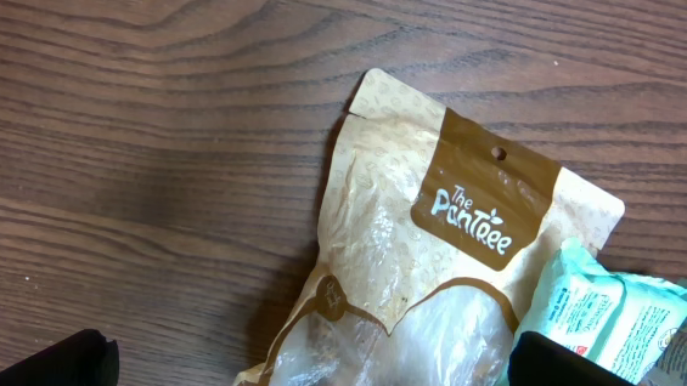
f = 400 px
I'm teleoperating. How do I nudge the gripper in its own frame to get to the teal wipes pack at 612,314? 14.6 cm to the right, then 5.0 cm down, then 7.3 cm forward
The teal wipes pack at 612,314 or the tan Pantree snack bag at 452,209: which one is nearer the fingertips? the tan Pantree snack bag
